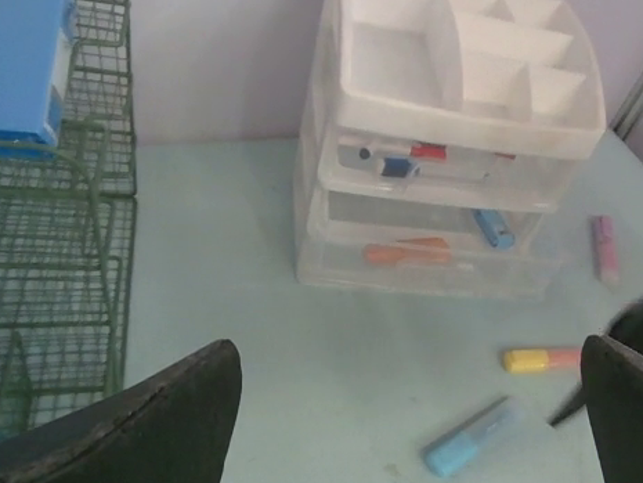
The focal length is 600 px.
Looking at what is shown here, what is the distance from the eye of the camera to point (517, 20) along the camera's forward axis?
0.541 metres

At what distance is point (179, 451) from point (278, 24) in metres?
0.603

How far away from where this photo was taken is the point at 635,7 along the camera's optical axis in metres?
0.787

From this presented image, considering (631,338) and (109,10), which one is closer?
(631,338)

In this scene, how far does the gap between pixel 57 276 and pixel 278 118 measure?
31.1cm

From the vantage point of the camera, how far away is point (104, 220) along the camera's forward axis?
617mm

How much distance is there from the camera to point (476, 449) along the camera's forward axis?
494 mm

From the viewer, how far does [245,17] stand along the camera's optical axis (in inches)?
25.18

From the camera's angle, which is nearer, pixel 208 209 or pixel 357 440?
pixel 357 440

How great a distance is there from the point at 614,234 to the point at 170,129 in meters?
0.573

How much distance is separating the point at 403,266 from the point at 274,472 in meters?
0.230

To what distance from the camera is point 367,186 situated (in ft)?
1.682

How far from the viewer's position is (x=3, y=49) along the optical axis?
384 millimetres

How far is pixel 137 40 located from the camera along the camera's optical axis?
62.6 centimetres

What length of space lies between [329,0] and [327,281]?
0.851 feet

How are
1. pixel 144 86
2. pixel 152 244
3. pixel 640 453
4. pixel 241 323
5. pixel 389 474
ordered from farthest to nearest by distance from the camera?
pixel 144 86 → pixel 152 244 → pixel 241 323 → pixel 389 474 → pixel 640 453

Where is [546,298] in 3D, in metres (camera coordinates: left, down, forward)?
(-0.259, 0.065, 0.651)

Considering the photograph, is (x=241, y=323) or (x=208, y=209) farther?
(x=208, y=209)

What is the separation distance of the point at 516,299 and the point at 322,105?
1.013ft

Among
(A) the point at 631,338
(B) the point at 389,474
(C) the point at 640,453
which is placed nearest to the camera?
(C) the point at 640,453

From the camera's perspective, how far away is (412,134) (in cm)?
47.0

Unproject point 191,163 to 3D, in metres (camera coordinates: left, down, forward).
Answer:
(0.141, -0.085, 0.698)

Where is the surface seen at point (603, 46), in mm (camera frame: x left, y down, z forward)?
(-407, -283, 822)
